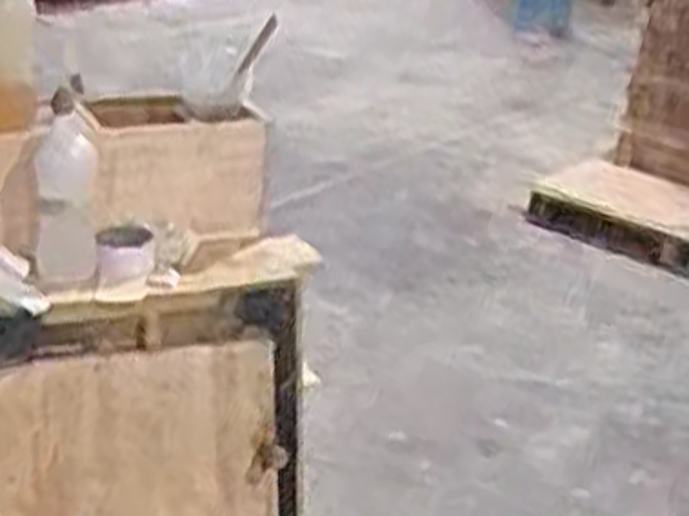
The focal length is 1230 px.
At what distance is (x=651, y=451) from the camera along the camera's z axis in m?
2.27

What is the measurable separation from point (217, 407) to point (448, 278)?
128.7 cm

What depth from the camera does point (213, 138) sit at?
156.0cm

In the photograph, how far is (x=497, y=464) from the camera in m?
2.23

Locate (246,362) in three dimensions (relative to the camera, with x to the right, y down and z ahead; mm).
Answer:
(-128, 137, 1600)

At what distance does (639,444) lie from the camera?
7.540 ft

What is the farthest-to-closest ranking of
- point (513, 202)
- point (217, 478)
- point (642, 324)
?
point (513, 202), point (642, 324), point (217, 478)

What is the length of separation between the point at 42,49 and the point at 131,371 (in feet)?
1.39

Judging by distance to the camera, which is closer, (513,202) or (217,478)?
(217,478)

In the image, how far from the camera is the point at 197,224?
159.3cm

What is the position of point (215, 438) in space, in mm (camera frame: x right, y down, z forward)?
(-175, 245, 1659)

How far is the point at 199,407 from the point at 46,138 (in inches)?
16.05

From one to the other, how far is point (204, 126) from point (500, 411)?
1.04 m

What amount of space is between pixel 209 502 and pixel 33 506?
245 mm

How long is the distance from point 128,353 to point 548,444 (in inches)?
36.32

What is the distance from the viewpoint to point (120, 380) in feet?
5.14

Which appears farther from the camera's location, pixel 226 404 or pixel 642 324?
pixel 642 324

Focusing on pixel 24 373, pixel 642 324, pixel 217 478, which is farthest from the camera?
pixel 642 324

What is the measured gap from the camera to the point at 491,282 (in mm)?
2760

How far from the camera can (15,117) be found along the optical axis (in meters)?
1.51

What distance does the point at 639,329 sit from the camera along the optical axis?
2.53 m

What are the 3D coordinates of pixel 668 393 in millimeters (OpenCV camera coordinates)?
(651, 273, 2491)

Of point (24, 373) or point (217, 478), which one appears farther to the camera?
point (217, 478)
